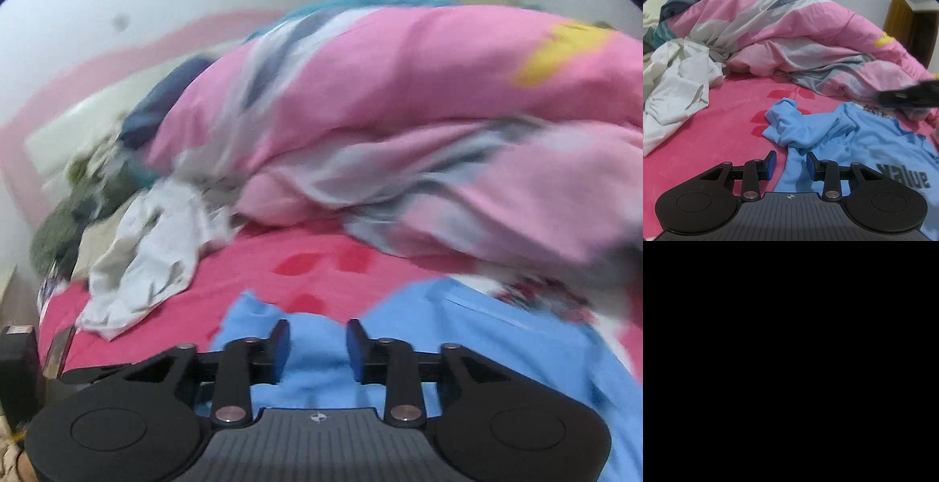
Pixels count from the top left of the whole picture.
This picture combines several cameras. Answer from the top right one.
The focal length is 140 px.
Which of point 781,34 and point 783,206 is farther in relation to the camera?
point 781,34

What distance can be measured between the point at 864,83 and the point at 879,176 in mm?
333

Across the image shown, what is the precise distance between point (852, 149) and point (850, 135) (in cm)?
3.2

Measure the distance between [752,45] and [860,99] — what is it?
12.83 inches

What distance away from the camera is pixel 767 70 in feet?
1.068

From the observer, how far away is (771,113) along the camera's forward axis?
0.720 feet

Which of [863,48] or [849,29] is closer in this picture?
[849,29]

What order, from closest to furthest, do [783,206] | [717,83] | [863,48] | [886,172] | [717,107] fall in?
[783,206] → [886,172] → [717,107] → [717,83] → [863,48]

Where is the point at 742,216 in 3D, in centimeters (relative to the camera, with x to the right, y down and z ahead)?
(-2.1, 4.0, 4.7)

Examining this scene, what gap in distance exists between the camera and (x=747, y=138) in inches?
7.34

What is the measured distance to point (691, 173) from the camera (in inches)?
4.66

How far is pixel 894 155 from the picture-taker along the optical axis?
209mm

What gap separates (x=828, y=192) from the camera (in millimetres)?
63

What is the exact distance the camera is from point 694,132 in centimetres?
16.5

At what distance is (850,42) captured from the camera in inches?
12.72

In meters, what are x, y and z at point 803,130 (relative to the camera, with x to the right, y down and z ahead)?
(0.016, 0.012, 0.189)
